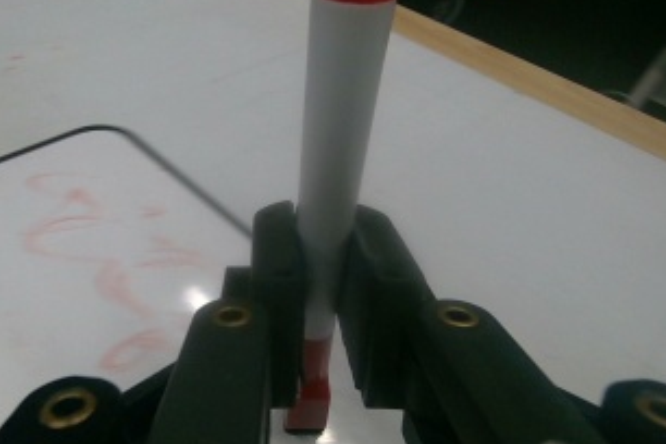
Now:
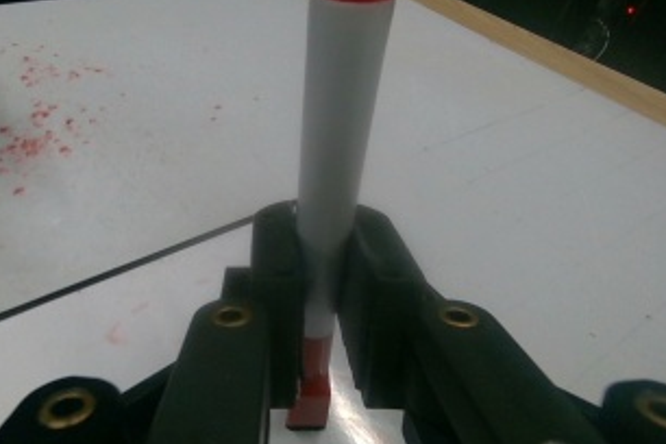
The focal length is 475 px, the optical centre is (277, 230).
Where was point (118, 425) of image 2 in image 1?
on the gripper
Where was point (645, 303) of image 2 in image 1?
[380, 181]
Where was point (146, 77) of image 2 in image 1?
out of view
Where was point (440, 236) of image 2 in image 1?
[216, 147]
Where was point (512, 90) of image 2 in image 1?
[307, 27]
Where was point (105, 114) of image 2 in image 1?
out of view
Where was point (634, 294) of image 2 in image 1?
[372, 176]
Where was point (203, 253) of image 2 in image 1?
out of view
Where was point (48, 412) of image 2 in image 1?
on the gripper
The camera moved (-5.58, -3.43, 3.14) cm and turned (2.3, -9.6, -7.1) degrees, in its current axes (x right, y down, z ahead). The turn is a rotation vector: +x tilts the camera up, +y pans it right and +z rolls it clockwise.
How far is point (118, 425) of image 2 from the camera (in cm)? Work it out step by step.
Same point in image 1: it moves with the camera, so can't triangulate
Depth by eye ~ 5.7 cm
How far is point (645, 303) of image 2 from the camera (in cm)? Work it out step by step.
Same point in image 1: (380, 181)
Lens distortion: small
Without the rotation = (380, 181) rotated by (-2.3, 9.6, 7.1) degrees = (471, 217)
Shift in x = 471 - 645 = -174 px
Pixels from centre = 471 - 277 = 194 px
Depth = (focal length * move right - pixels from centre * move ahead) / shift = (475 * (-5.58) - 194 * 3.14) / (-174) = (-2650.5 - 609.16) / (-174) = -3259.66 / (-174) = 18.7 cm
